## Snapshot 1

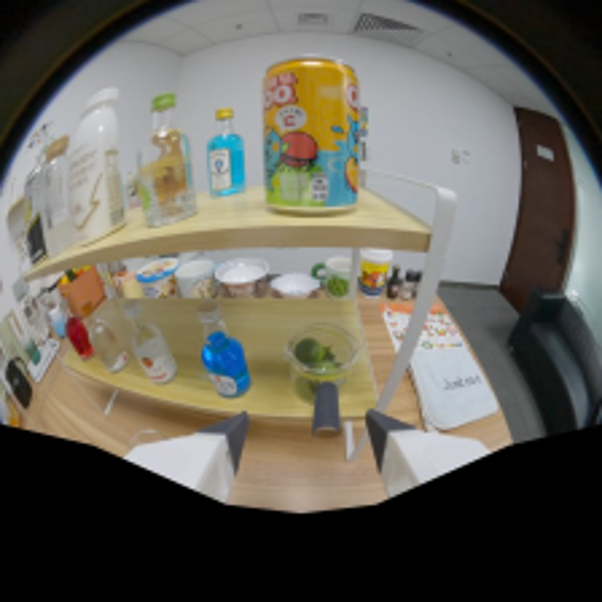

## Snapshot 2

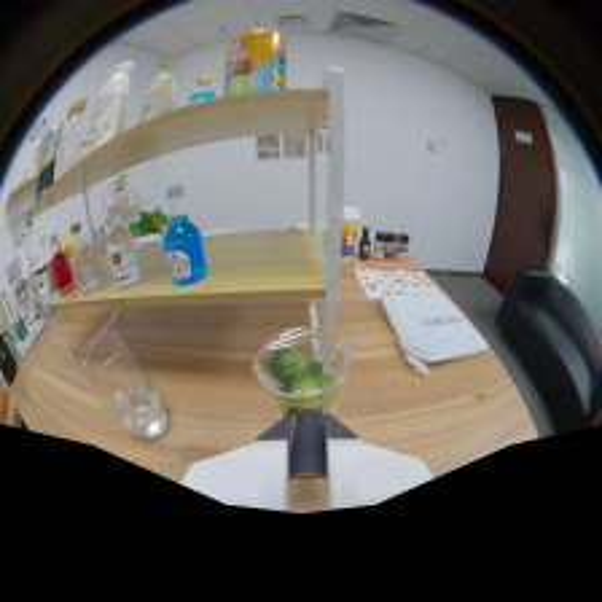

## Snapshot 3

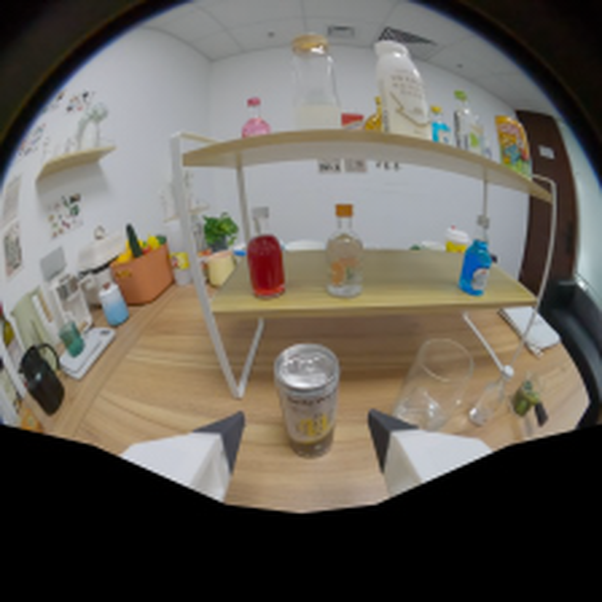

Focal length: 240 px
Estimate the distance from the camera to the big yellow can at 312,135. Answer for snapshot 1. 89 millimeters
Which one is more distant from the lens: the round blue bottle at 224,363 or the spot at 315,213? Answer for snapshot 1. the round blue bottle at 224,363
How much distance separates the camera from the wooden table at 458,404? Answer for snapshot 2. 253 millimeters
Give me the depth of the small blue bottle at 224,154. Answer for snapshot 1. 179 millimeters
